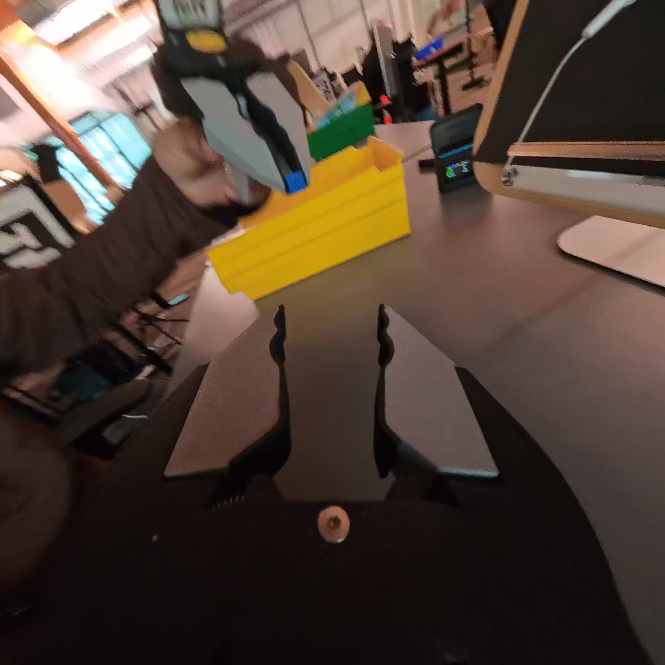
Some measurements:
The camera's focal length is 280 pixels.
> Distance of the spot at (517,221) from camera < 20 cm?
no
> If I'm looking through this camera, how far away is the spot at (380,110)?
276.1 cm.
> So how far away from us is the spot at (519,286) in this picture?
Estimated at 24.6 cm.
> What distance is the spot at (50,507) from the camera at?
30.2 cm.
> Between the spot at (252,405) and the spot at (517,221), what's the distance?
I get 36.2 cm.
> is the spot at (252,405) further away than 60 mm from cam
yes
